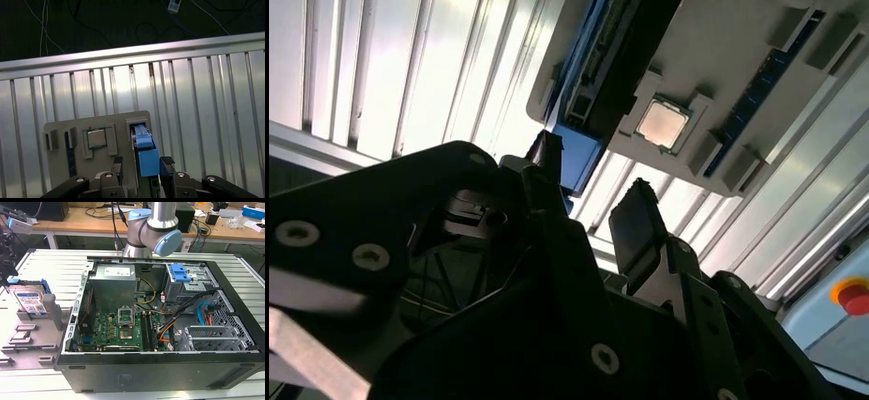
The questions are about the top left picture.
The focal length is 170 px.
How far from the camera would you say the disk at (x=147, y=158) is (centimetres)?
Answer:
16.8 centimetres
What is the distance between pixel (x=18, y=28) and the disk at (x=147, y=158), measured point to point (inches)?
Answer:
55.8 inches
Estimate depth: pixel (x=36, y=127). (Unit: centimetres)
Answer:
32.5 centimetres
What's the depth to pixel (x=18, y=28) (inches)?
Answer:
45.8 inches
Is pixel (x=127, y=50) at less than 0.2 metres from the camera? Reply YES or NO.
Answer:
NO
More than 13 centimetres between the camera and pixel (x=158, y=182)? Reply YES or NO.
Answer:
YES
